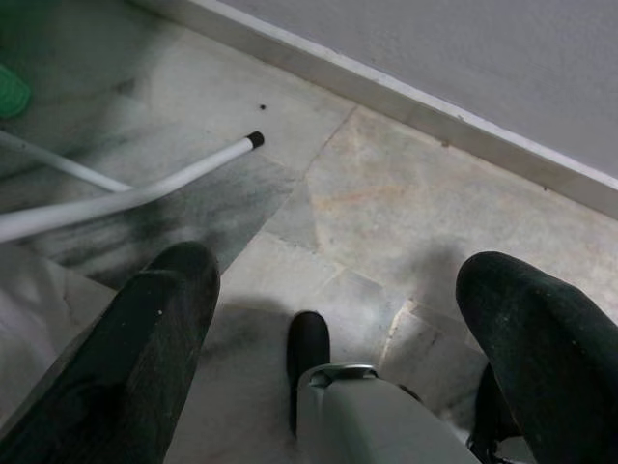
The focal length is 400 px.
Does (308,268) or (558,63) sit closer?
(558,63)

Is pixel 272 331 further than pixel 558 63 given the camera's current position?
Yes

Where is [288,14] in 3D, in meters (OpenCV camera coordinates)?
(-0.037, -0.344, 0.617)

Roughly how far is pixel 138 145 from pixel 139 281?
2.332ft

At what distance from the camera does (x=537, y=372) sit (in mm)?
71

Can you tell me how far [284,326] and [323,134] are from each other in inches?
13.51

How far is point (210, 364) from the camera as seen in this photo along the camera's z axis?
24.77 inches

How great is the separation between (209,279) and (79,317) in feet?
2.171

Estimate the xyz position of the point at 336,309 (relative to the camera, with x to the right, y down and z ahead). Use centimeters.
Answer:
(4.1, 13.0, 65.3)

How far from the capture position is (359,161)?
0.701 meters

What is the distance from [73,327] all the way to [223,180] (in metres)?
0.342

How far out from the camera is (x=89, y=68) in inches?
30.80

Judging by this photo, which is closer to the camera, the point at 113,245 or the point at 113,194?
the point at 113,194

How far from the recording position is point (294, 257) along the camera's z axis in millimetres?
666

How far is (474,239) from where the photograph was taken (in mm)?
684

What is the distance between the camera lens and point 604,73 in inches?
18.34

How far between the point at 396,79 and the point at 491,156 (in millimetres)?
218

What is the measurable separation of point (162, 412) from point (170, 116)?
72.7 centimetres

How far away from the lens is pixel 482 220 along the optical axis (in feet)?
2.263

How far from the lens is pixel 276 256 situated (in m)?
0.665

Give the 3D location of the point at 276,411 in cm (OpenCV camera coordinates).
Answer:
(-5.6, 28.5, 62.0)
